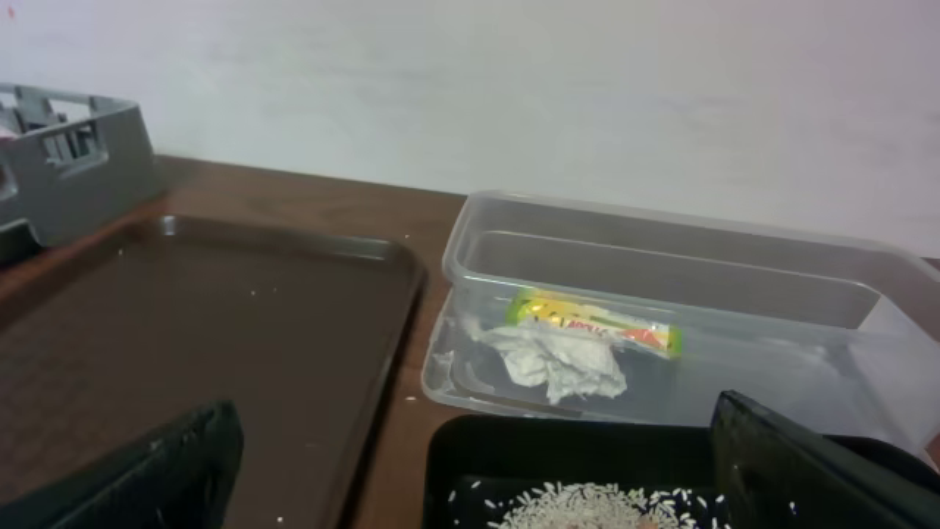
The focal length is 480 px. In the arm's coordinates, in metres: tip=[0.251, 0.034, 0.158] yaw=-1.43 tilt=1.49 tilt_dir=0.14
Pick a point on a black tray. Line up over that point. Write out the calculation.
Black tray: at (203, 310)
Spot straight below the gripper: below the image
Offset right in the image ≈ -0.205 m
Offset up in the image ≈ 0.244 m
Image right, in the arm's axes = (cos(yaw), sin(yaw)) = (cos(-1.43), sin(-1.43)) = (0.140, -0.990)
Image up, in the arm's axes = (-sin(yaw), cos(yaw)) = (0.990, 0.140)
Move = offset right × image right + offset up × image up = -0.205 × (0.140, -0.990) + 0.244 × (0.990, 0.140) = (0.213, 0.237) m
Target = tip + move = (0.251, 0.034) + (0.213, 0.237) = (0.464, 0.271) m
Length of the move = √(0.213² + 0.237²) = 0.319 m
Lined up already (within 0.02 m)? 0.319 ≥ 0.02, so no
